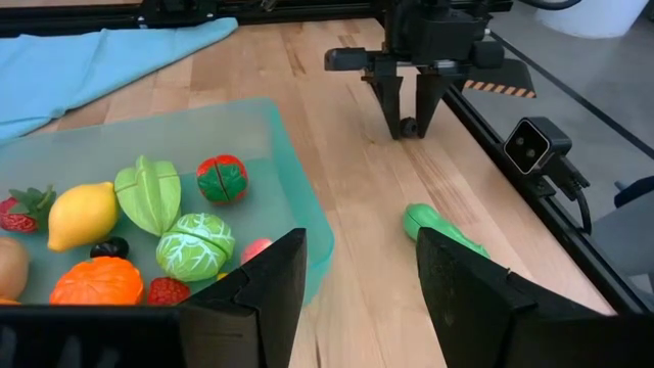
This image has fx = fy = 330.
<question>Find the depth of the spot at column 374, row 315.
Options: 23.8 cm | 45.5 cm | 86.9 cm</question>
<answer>23.8 cm</answer>
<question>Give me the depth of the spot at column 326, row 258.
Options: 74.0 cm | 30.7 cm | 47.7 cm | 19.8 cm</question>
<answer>19.8 cm</answer>
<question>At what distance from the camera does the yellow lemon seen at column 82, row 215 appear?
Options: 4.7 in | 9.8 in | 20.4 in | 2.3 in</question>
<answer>9.8 in</answer>
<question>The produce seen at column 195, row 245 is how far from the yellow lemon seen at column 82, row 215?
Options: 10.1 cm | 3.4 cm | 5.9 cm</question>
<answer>10.1 cm</answer>
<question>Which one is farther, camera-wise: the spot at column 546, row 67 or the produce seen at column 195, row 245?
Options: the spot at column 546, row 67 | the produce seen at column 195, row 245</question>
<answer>the spot at column 546, row 67</answer>
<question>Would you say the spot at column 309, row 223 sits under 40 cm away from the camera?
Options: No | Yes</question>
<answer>Yes</answer>
